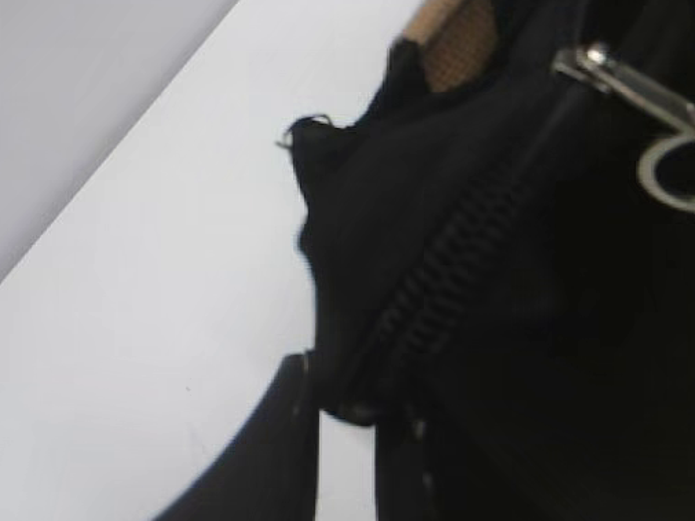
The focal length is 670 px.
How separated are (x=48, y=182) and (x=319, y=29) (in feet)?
0.720

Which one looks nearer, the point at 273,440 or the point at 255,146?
the point at 273,440

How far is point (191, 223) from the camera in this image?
396mm

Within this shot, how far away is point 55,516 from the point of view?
12.97 inches

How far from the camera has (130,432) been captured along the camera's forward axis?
0.335 meters

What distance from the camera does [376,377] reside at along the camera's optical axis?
0.095 metres

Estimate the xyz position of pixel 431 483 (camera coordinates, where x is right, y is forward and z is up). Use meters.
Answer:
(0.010, 0.080, -0.026)

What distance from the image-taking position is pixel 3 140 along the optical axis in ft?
1.460

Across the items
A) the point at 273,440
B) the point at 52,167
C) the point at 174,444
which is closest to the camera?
the point at 273,440

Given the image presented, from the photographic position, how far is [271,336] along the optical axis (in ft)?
1.088

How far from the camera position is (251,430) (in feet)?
0.302

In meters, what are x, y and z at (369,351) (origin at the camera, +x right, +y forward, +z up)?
(0.003, 0.095, -0.013)

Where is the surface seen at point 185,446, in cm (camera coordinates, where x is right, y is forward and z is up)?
(-7.6, 31.9, -8.6)

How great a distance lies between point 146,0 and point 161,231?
0.200 m

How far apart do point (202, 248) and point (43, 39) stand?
19.5 centimetres

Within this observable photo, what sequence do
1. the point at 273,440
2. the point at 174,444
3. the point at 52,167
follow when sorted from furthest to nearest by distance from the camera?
the point at 52,167 → the point at 174,444 → the point at 273,440

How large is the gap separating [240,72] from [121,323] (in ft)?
0.621

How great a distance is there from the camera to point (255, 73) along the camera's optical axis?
448mm

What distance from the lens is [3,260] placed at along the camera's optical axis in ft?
1.539

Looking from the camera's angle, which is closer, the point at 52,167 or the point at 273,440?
the point at 273,440

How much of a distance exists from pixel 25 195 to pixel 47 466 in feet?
0.672

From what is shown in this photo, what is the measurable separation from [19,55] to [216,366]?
25.8cm
